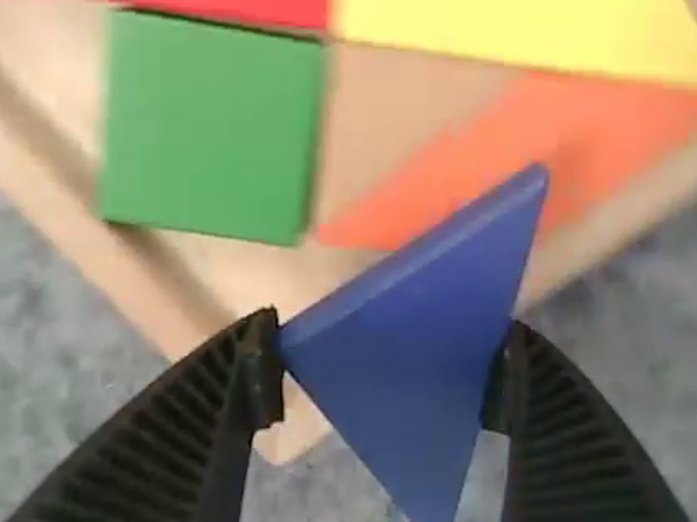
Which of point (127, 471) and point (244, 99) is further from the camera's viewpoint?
point (244, 99)

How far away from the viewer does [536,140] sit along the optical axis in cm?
12.9

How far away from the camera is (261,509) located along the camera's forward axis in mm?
166

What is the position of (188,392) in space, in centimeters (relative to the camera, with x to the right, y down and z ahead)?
(-2.2, 1.8, 10.2)

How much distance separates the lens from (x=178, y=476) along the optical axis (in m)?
0.091

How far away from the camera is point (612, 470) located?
0.091 metres

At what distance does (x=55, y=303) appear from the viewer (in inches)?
5.63

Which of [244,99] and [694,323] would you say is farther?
[694,323]

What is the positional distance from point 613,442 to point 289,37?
7.7 cm

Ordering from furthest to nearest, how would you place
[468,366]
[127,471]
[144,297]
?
[144,297] > [468,366] > [127,471]

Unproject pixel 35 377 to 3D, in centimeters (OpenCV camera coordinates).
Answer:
(-6.2, 2.3, 14.9)

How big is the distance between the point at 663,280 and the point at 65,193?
0.376ft

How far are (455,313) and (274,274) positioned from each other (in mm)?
44

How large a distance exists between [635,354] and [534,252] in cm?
3.8

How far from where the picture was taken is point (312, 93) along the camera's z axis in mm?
121

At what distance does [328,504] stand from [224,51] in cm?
10.0

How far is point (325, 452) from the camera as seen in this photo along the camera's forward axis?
0.161 meters

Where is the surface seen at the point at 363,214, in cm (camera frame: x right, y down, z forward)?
(0.3, -0.8, 13.2)

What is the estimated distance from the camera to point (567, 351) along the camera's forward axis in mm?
156

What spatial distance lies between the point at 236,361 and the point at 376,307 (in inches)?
0.84

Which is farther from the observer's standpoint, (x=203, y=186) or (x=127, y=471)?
(x=203, y=186)

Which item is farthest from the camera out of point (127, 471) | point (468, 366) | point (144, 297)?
point (144, 297)

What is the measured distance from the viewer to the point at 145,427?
0.097 metres
